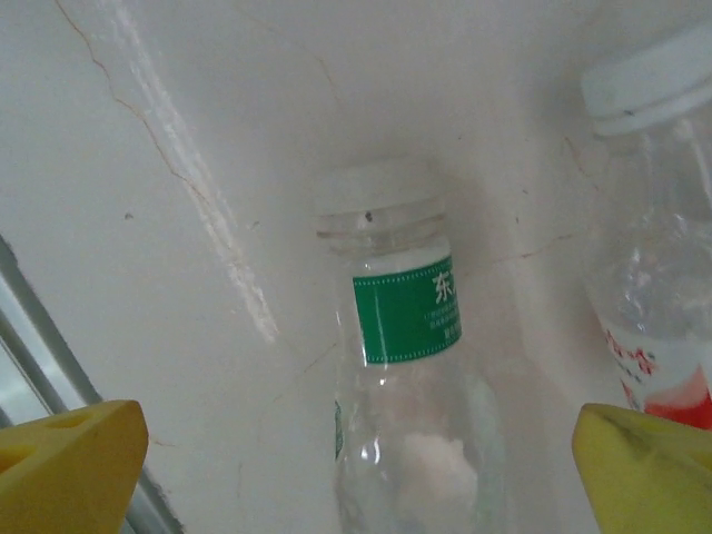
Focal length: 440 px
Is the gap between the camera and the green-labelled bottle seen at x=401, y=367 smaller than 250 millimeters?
Yes
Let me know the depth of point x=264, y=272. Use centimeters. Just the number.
17.2
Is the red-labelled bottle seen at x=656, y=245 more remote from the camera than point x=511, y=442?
No
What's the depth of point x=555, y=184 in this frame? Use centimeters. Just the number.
15.7
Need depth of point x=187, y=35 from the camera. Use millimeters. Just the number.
147
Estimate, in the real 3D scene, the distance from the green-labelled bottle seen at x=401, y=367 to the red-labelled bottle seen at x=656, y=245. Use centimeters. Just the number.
10.9
